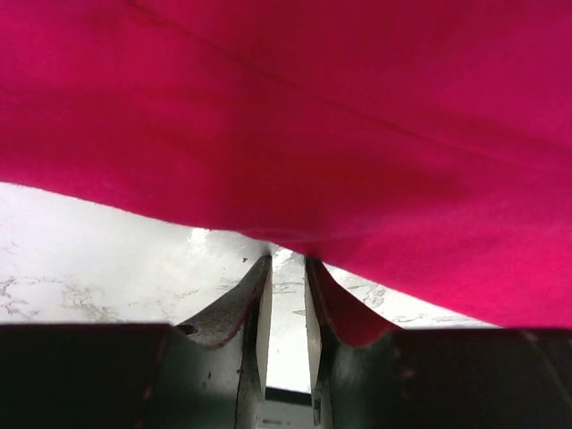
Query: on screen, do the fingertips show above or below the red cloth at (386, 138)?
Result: Below
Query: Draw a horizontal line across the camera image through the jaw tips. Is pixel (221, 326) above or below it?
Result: Below
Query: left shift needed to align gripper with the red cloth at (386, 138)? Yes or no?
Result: No
